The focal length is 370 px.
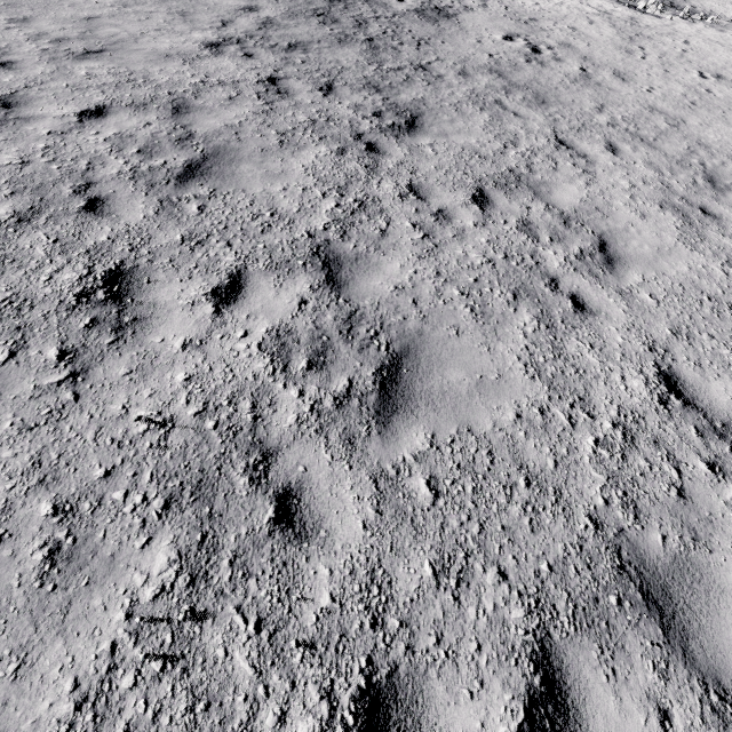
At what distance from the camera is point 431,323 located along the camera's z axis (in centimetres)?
395

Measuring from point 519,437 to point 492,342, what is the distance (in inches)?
43.1

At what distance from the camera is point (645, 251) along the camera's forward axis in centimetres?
537

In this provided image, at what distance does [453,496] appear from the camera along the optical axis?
2895mm

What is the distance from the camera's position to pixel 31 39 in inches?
253

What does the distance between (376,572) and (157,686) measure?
138cm

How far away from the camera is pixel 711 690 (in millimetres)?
2406

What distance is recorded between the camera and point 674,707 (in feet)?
7.65

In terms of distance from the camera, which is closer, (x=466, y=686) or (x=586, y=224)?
(x=466, y=686)

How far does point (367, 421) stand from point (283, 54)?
8917mm

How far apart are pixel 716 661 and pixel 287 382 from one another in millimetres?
3694

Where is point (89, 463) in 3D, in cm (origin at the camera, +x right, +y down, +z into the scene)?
(-199, 71, 264)

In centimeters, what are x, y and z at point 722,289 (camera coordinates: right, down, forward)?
(489, -104, 502)

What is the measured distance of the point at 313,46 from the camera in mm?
8648

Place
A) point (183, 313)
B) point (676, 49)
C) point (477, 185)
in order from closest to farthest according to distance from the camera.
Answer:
point (183, 313)
point (477, 185)
point (676, 49)

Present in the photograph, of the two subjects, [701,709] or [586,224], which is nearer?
[701,709]

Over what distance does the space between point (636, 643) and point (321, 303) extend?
3709 millimetres

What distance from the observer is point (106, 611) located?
2.20 m

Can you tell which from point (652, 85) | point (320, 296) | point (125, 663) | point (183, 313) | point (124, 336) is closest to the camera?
point (125, 663)

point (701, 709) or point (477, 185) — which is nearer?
point (701, 709)

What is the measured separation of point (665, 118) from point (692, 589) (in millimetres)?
10772

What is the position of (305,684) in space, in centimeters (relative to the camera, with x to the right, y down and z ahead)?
(-35, 186, 214)

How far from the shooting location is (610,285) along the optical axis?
4.80 m
